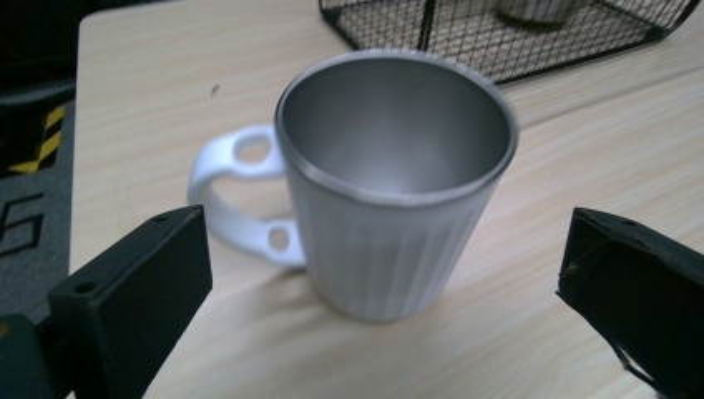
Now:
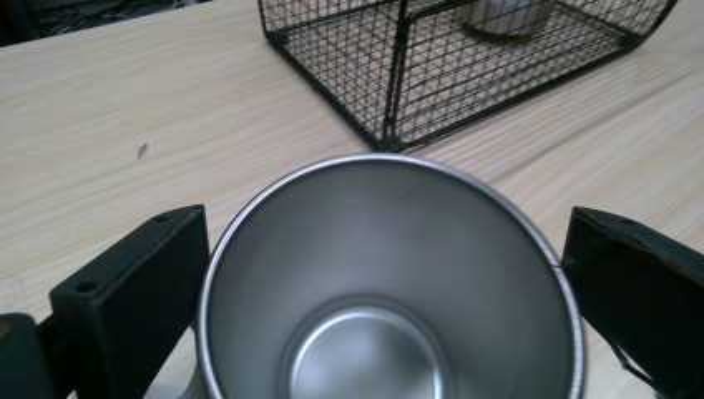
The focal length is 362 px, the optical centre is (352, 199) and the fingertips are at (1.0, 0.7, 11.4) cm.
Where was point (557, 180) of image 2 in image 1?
[561, 138]
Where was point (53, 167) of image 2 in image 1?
[147, 96]
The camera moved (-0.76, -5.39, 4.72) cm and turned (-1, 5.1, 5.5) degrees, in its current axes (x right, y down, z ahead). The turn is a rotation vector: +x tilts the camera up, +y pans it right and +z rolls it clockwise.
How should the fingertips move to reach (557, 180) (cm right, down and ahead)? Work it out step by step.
Match in image 1: (561, 138)
Lens distortion: small
Corrected for the turn = (561, 138) rotated by (1, -5.1, -5.5) degrees = (514, 117)
Shift in y = 117 − 180 = -63 px
Pixels from centre = 117 − 199 = -82 px
Depth = (focal length × move down − pixels from centre × move ahead) ÷ shift = (362 × (-5.39) − (-82) × 4.72) ÷ (-63) = (-1951.18 − (-387.04)) ÷ (-63) = -1564.14 ÷ (-63) = 24.8 cm
Right of the camera ≈ 14.2 cm
Down from the camera ≈ -1.4 cm
From the fingertips = (right, down, depth) − fingertips = (14.2, -1.4, 24.8) − (1.0, 0.7, 11.4) = (13.2, -2.1, 13.4) cm
Would closing now pinch that exact spot? no
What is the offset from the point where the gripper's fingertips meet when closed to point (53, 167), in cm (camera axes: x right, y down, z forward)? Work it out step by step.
Match in image 1: (147, 96)
Lens distortion: small
Corrected for the turn = (147, 96) rotated by (1, -5.1, -5.5) degrees = (91, 106)
Shift in y = 106 − 167 = -61 px
Pixels from centre = 106 − 199 = -93 px
Depth = (focal length × move down − pixels from centre × move ahead) ÷ shift = (362 × (-5.39) − (-93) × 4.72) ÷ (-61) = (-1951.18 − (-438.96)) ÷ (-61) = -1512.22 ÷ (-61) = 24.8 cm
Right of the camera ≈ -20.7 cm
Down from the camera ≈ -2.3 cm
From the fingertips = (right, down, depth) − fingertips = (-20.7, -2.3, 24.8) − (1.0, 0.7, 11.4) = (-21.7, -3.0, 13.4) cm
Would closing now pinch that exact spot? no
